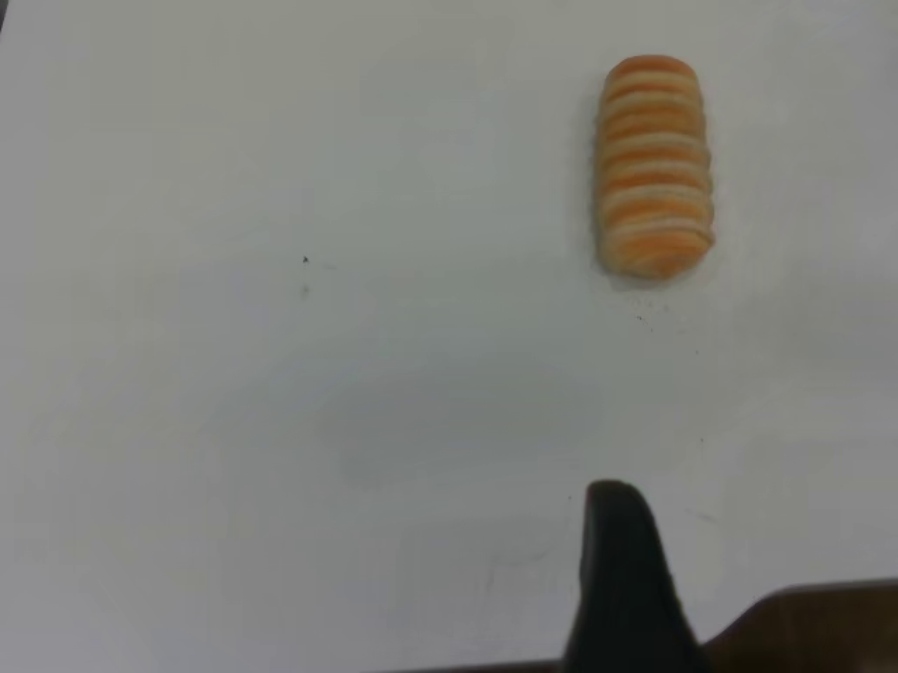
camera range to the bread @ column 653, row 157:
460 millimeters
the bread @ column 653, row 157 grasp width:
60 millimeters
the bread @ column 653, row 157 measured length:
129 millimeters
